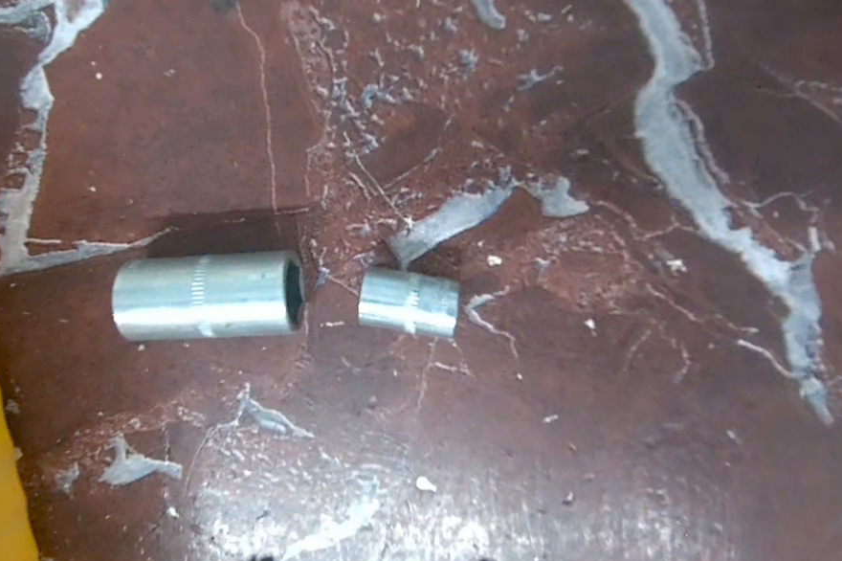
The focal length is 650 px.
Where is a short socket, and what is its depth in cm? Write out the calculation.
Position in the image: (409, 304)
Edges: (359, 293), (459, 311)
Apparent size = sqrt((459 - 359)^2 + (311 - 293)^2) = 102 px
Physical size ≈ 2.5 cm
Depth = focal length * physical size / apparent size = 650 * 2.5 / 102 = 15.9 cm
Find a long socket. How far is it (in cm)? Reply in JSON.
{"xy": [208, 296], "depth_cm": 16.1}
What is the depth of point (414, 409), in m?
0.175
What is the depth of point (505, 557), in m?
0.175
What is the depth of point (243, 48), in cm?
17.0
